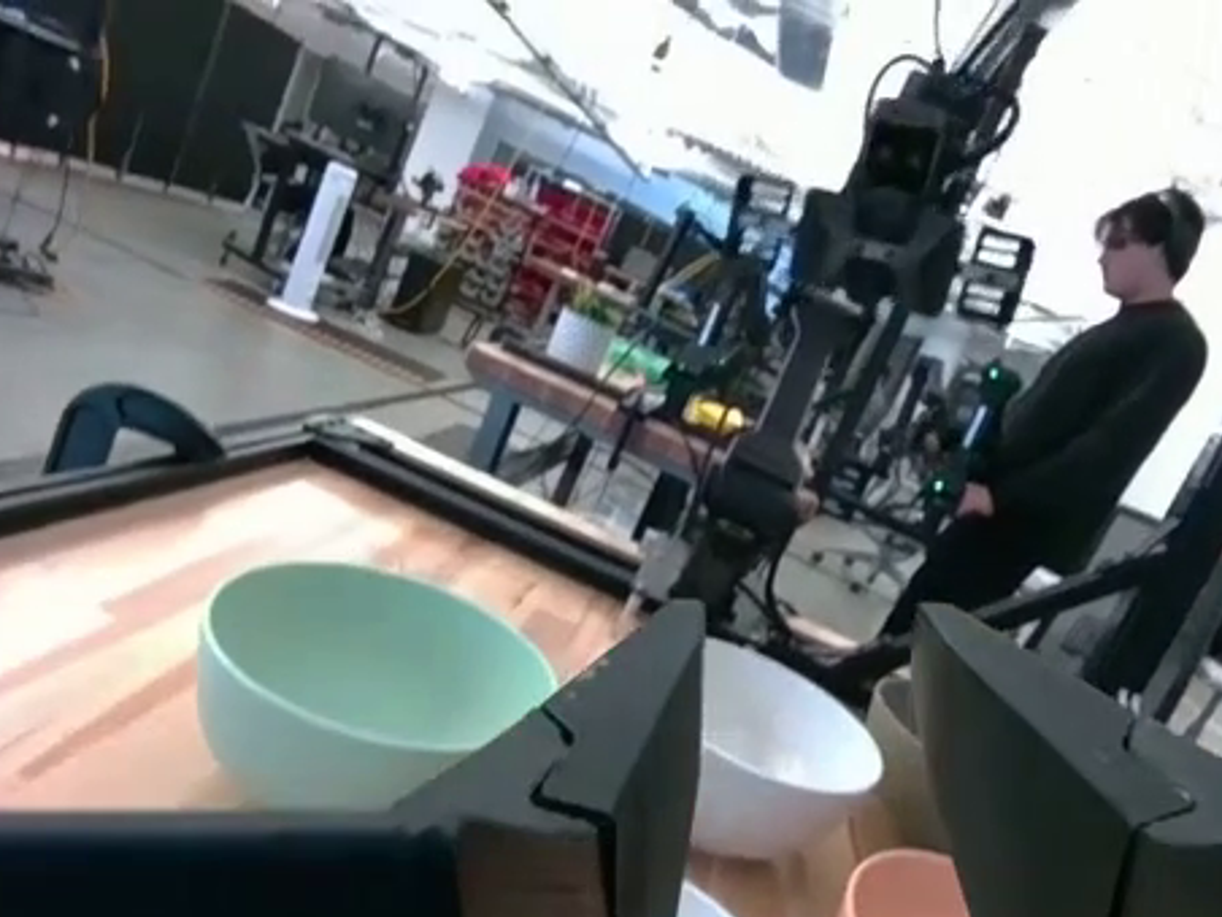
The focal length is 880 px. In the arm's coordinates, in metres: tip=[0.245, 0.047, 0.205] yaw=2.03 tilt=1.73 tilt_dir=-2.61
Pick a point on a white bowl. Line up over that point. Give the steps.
White bowl: at (788, 747)
Spot straight below the gripper: below the image
Gap right in the image ~ 0.096 m
Gap up in the image ~ 0.394 m
Image right, in the arm's axes = (cos(yaw), sin(yaw)) = (cos(2.03), sin(2.03)) = (-0.443, 0.896)
Image up, in the arm's axes = (-sin(yaw), cos(yaw)) = (-0.896, -0.443)
Move = gap right * image right + gap up * image up = 0.096 * (-0.443, 0.896) + 0.394 * (-0.896, -0.443) = (-0.396, -0.089) m
Target = tip + move = (0.245, 0.047) + (-0.396, -0.089) = (-0.151, -0.042) m
Length of the move = sqrt((-0.396)**2 + (-0.089)**2) = 0.406 m
Already lined up (within 0.02 m)? 0.406 >= 0.02, so no
